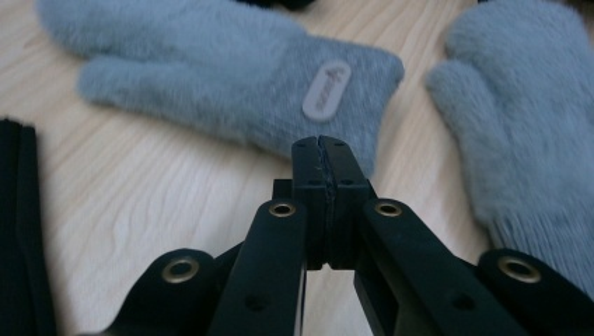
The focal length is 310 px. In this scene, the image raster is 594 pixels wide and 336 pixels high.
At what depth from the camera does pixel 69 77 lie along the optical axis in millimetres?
185

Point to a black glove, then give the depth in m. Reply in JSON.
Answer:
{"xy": [17, 210], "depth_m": 0.136}

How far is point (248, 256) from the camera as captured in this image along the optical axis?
0.061 metres

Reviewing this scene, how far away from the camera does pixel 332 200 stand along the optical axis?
0.084 metres

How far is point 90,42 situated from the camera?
0.560 ft

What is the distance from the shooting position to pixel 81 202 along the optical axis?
15.0cm

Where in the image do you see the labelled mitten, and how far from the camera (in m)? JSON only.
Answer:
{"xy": [231, 77], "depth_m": 0.156}

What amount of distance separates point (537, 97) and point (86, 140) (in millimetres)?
245

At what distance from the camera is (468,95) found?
175 mm

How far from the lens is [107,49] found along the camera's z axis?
0.558 feet

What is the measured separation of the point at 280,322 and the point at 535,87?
0.187m

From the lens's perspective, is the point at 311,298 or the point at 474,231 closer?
the point at 311,298

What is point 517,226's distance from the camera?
13.9 centimetres

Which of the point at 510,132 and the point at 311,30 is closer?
the point at 510,132

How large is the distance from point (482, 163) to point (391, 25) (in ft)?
0.430

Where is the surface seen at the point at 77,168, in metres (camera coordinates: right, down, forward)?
(-0.115, 0.000, 0.158)

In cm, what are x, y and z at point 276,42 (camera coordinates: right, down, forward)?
(-1.1, -6.9, 16.8)

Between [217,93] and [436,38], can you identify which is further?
[436,38]

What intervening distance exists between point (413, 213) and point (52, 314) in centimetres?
15.0
